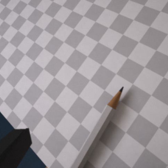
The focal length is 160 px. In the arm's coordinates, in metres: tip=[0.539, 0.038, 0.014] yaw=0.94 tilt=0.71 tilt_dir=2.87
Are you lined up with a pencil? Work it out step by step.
Pencil: at (96, 132)
Going straight down, the gripper lands at: (124, 134)
Gap right in the image ≈ -0.019 m
Gap up in the image ≈ 0.002 m
Image right, in the arm's axes = (cos(yaw), sin(yaw)) = (cos(0.94), sin(0.94)) = (0.590, 0.808)
Image up, in the arm's axes = (-sin(yaw), cos(yaw)) = (-0.808, 0.590)
Move = gap right · image right + gap up · image up = -0.019 · (0.590, 0.808) + 0.002 · (-0.808, 0.590) = (-0.013, -0.014) m
New position = tip + move = (0.539, 0.038) + (-0.013, -0.014) = (0.526, 0.024) m
Length of the move = √((-0.013)² + (-0.014)²) = 0.019 m
Lined up (within 0.02 m)? 0.019 < 0.02, so yes
